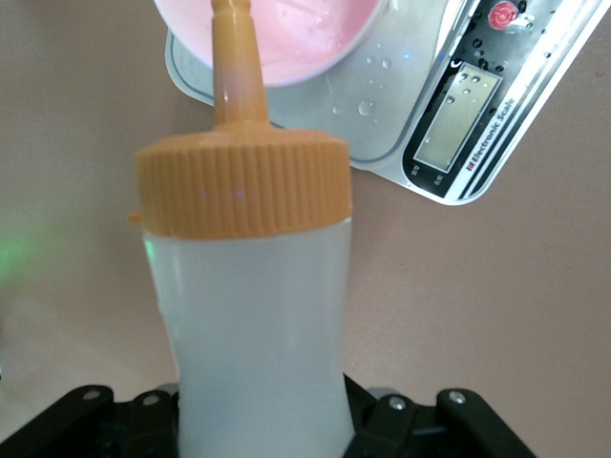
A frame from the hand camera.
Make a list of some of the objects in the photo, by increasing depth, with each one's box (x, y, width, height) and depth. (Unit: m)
1. pink bowl: [155, 0, 233, 86], 0.186 m
2. electronic kitchen scale: [166, 0, 445, 205], 0.194 m

